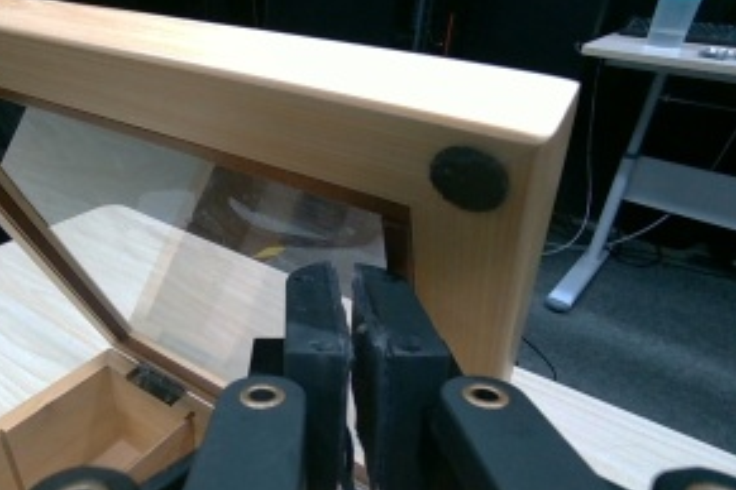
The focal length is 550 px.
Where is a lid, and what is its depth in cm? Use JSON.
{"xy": [264, 157], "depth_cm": 10.0}
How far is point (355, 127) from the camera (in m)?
0.083
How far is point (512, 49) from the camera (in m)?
1.887
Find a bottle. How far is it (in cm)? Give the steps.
Location: (676, 21)
Edges: (658, 0), (695, 17)
Apparent size = sqrt((695 - 658)**2 + (17 - 0)**2) = 41 px
Real size ~ 9.0 cm
Depth = focal length * real size / apparent size = 550 * 9.0 / 41 = 120.7 cm
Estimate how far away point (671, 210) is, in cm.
168.5
